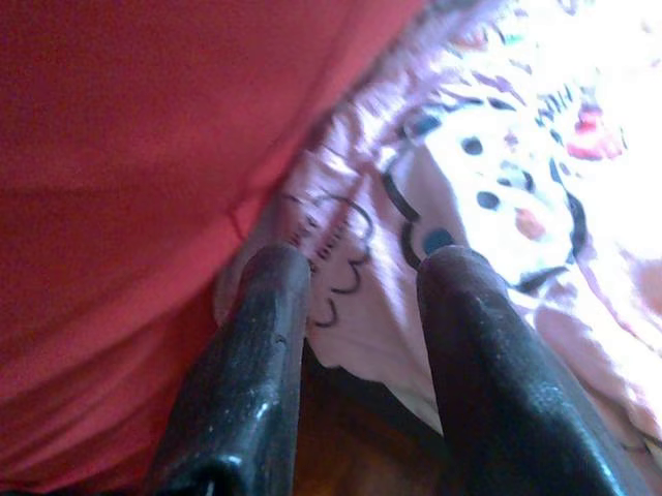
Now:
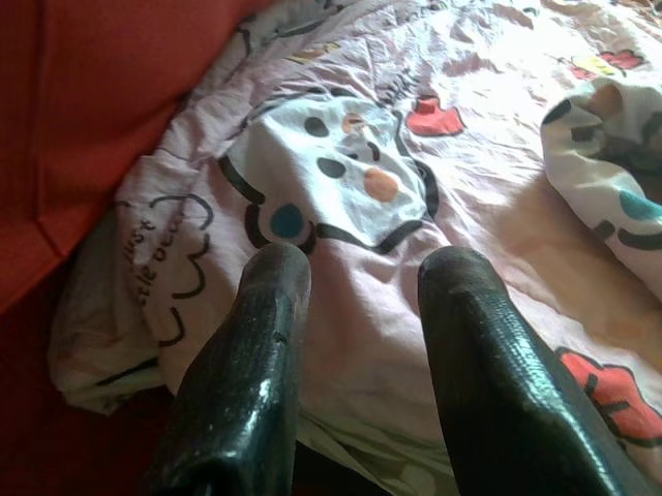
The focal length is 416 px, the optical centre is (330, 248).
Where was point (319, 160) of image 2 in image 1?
[476, 191]
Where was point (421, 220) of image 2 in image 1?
[565, 264]
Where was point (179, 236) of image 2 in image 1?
[343, 242]
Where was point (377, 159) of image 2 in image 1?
[529, 188]
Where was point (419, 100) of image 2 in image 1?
[580, 114]
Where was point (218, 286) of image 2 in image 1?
[373, 293]
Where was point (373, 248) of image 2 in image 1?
[516, 286]
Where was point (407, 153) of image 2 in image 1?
[560, 182]
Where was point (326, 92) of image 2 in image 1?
[485, 103]
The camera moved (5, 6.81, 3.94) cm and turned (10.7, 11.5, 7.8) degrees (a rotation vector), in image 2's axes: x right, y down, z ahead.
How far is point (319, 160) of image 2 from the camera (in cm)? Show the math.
Match in image 1: (476, 191)
Lens distortion: small
Corrected for the turn = (476, 191) rotated by (-10.7, -11.5, -7.8) degrees = (383, 257)
Shift in y = 257 - 160 = 97 px
Pixels from centre = 257 - 248 = 9 px
Depth = (focal length · move down - pixels from centre · move ahead) / shift = (416 · 6.81 - 9 · 3.94) / 97 = (2832.96 - 35.46) / 97 = 2797.5 / 97 = 28.8 cm
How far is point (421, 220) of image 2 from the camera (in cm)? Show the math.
Match in image 1: (565, 264)
Lens distortion: small
Corrected for the turn = (565, 264) rotated by (-10.7, -11.5, -7.8) degrees = (473, 314)
Shift in y = 314 - 220 = 94 px
Pixels from centre = 314 - 248 = 66 px
Depth = (focal length · move down - pixels from centre · move ahead) / shift = (416 · 6.81 - 66 · 3.94) / 94 = (2832.96 - 260.04) / 94 = 2572.92 / 94 = 27.4 cm
